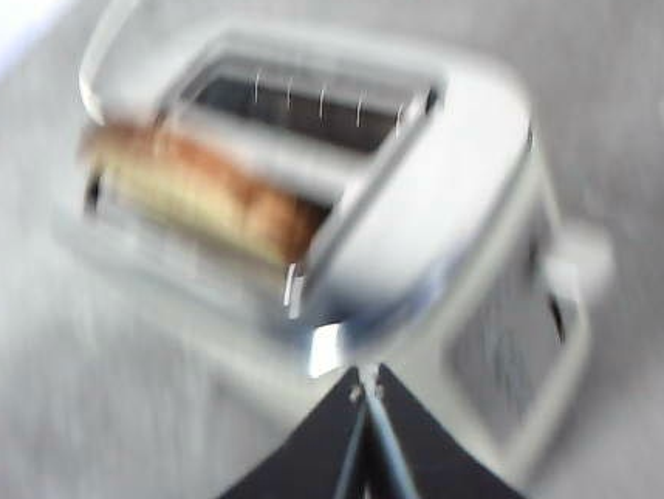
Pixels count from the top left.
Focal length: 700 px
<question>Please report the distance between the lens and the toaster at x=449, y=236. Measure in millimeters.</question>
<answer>Roughly 251 millimeters from the viewpoint.</answer>
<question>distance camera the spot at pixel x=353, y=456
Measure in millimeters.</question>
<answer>That's 99 millimeters.</answer>
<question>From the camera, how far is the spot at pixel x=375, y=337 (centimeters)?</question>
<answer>Roughly 24.4 centimeters from the viewpoint.</answer>
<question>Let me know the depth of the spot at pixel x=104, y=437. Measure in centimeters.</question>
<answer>The depth is 50.4 centimeters.</answer>
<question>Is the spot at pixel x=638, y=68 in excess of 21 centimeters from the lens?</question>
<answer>Yes.</answer>
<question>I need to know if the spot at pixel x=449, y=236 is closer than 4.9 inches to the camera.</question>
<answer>No.</answer>
